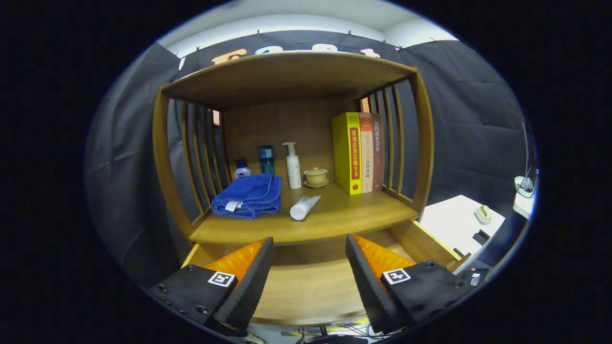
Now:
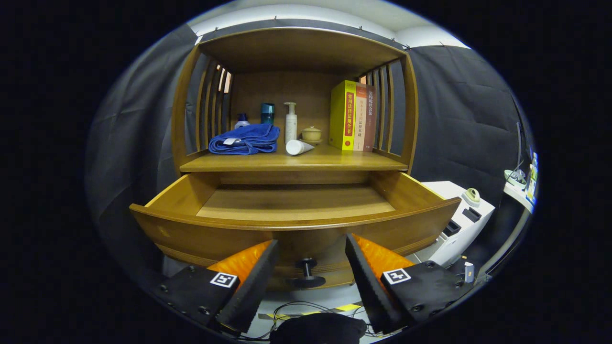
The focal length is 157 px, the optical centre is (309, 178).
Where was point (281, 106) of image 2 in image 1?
[279, 146]
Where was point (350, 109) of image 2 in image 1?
[355, 148]
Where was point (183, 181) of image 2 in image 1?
[196, 254]
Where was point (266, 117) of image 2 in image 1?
[265, 163]
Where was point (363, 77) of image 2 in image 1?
[365, 99]
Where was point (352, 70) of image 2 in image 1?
[352, 94]
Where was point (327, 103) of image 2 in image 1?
[329, 136]
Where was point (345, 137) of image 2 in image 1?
[352, 181]
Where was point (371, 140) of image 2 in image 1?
[380, 178]
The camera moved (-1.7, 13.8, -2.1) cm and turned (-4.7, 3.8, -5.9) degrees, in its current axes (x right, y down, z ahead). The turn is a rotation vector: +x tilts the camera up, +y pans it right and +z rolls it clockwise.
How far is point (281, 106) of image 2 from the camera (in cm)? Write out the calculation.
In image 1: (279, 146)
Lens distortion: too large to triangulate
Depth by eye: about 58.4 cm
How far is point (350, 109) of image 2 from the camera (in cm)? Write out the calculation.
In image 1: (355, 148)
Lens distortion: too large to triangulate
Depth by eye: about 46.2 cm
